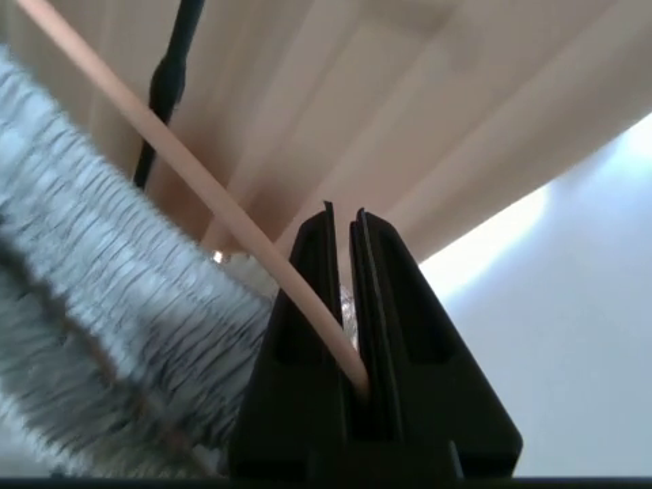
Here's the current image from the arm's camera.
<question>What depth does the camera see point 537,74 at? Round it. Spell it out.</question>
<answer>seventy-five centimetres</answer>
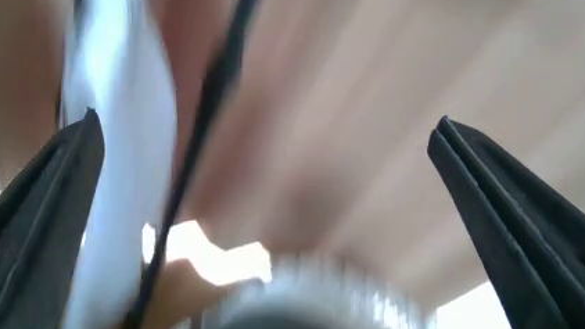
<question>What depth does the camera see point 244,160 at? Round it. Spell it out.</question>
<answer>eighty-seven centimetres</answer>
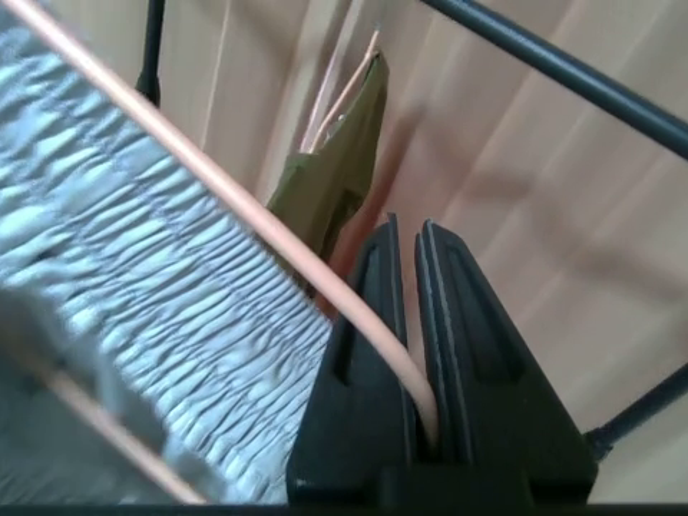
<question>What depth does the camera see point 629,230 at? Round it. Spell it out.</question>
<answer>fifty-six centimetres</answer>
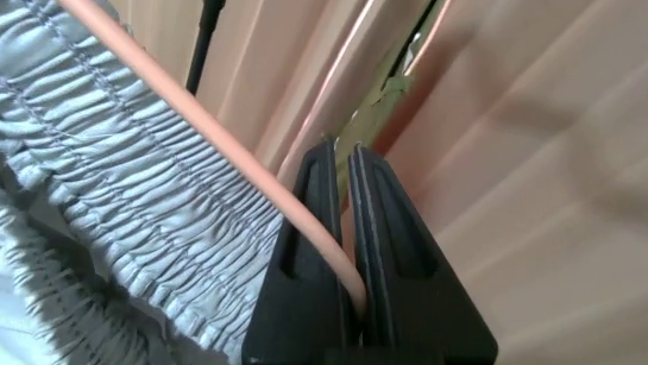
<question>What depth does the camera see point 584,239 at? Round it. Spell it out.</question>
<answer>fifty-eight centimetres</answer>
